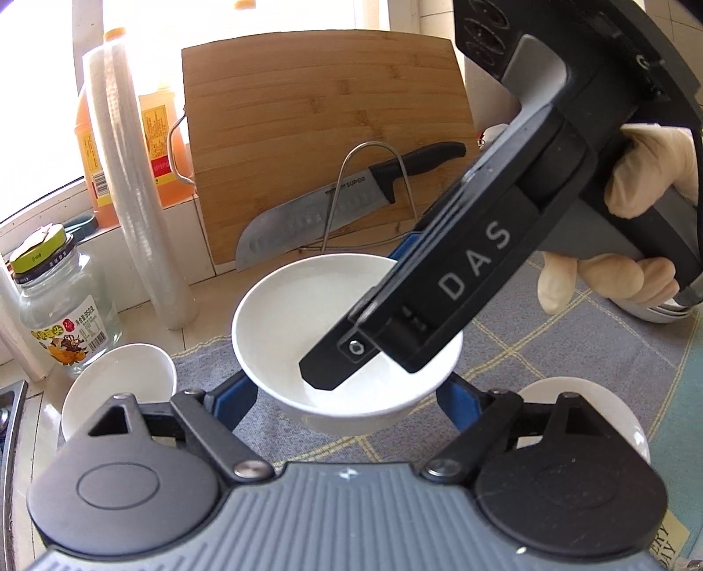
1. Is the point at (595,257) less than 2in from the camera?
no
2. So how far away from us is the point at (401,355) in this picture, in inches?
Somewhere near 2.8in.
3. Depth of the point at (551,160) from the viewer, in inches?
Estimated at 2.4in.
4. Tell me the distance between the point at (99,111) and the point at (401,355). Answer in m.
Around 0.305m.
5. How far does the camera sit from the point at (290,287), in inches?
The point at (290,287) sits about 7.2in away.
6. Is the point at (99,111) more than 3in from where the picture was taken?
yes
